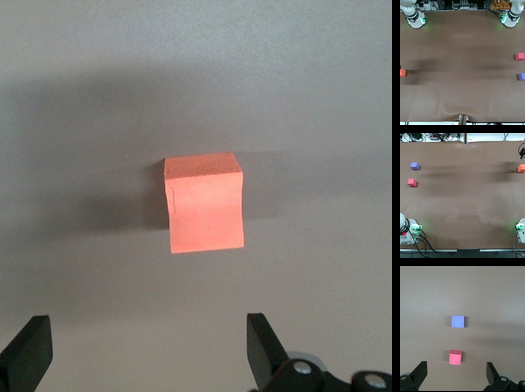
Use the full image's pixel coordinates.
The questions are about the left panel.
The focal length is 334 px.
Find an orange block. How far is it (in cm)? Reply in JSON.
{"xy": [204, 204], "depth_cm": 25.9}
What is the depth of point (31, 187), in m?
0.32
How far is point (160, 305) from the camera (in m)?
0.37
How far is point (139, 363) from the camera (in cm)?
40.5
